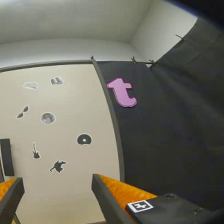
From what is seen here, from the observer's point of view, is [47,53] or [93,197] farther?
[47,53]

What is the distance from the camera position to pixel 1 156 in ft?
0.993

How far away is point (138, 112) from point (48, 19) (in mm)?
1463

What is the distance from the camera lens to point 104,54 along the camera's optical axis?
5.226 ft

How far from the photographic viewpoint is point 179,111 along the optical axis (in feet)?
3.685

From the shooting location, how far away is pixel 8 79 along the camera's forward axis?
1.367ft

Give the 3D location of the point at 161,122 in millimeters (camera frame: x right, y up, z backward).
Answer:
(385, -80, -1092)

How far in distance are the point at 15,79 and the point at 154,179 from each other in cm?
107.7

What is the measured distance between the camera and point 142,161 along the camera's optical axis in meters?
0.951

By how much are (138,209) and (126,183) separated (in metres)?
0.930

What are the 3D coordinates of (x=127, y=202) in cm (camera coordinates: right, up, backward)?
(1.9, -7.5, -9.2)

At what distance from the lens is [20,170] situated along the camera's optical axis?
33.0 cm

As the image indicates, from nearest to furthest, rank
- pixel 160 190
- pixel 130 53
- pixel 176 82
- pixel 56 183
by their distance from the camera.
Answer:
1. pixel 56 183
2. pixel 160 190
3. pixel 176 82
4. pixel 130 53

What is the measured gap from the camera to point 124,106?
1.049 m

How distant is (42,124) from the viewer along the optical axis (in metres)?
0.398

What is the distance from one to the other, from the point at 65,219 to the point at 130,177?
62.1 centimetres

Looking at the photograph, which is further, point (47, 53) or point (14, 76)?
point (47, 53)

